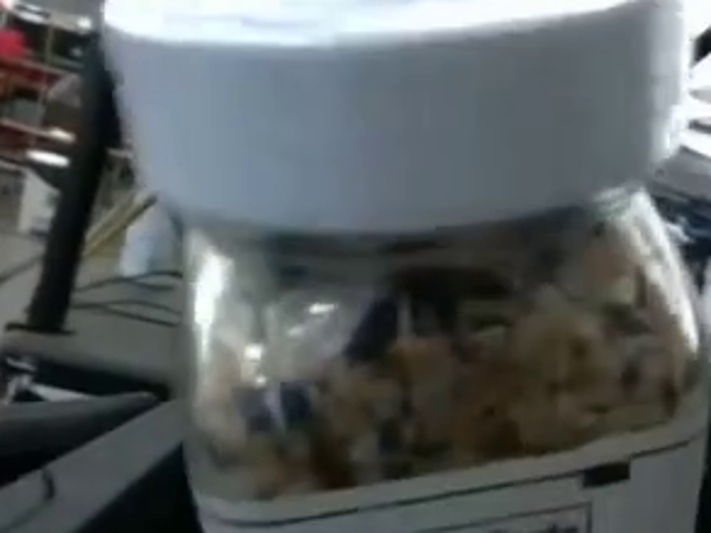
the spot at column 334, row 514 observed depth (mm): 64
the spot at column 137, row 256 → the spot at column 478, row 339 length (mm): 1406
the spot at column 478, row 339 depth estimate (mm): 62
the spot at column 84, row 118 vs the spot at column 232, row 414 nearer camera: spot at column 232, row 414
less depth (the spot at column 137, row 256 vs the spot at column 390, row 495): spot at column 390, row 495
depth of the spot at column 368, row 414 (mm): 63
